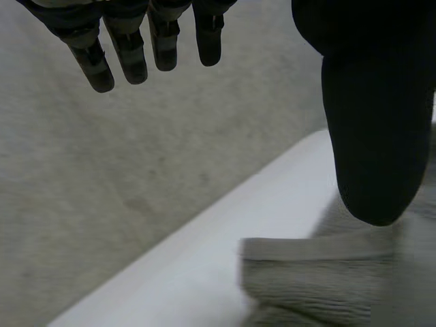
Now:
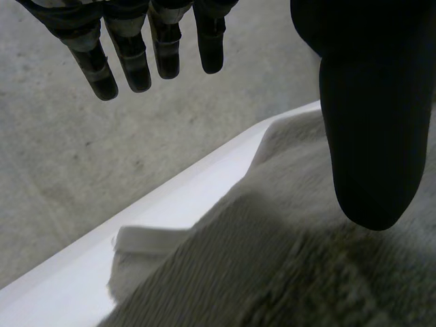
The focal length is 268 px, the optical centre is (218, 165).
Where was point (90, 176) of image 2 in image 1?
[164, 188]
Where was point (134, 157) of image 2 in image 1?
[200, 170]
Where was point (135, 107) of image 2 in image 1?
[199, 125]
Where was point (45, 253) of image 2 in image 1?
[130, 257]
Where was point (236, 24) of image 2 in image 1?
[283, 41]
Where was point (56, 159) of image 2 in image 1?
[137, 174]
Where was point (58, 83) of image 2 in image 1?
[137, 107]
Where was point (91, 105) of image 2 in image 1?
[164, 125]
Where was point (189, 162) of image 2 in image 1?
[247, 174]
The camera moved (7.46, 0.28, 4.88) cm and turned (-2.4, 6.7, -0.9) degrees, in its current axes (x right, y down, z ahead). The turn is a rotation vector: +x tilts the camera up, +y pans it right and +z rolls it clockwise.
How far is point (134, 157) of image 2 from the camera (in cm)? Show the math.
In image 1: (200, 170)
Lens distortion: small
Without the rotation = (200, 170) rotated by (2.4, -6.7, 0.9) degrees = (168, 158)
Parallax in x = 168 − 134 = 34 px
Pixels from centre = 168 − 218 = -50 px
Depth = (focal length × move right − pixels from centre × move ahead) / parallax = (268 × 7.46 − (-50) × 4.88) / 34 = (1999.28 − (-244)) / 34 = 2243.28 / 34 = 66.0 cm
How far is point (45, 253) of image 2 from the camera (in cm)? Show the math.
In image 1: (130, 257)
Lens distortion: small
Without the rotation = (130, 257) rotated by (2.4, -6.7, 0.9) degrees = (94, 247)
Parallax in x = 94 − 45 = 49 px
Pixels from centre = 94 − 218 = -124 px
Depth = (focal length × move right − pixels from centre × move ahead) / parallax = (268 × 7.46 − (-124) × 4.88) / 49 = (1999.28 − (-605.12)) / 49 = 2604.4 / 49 = 53.2 cm
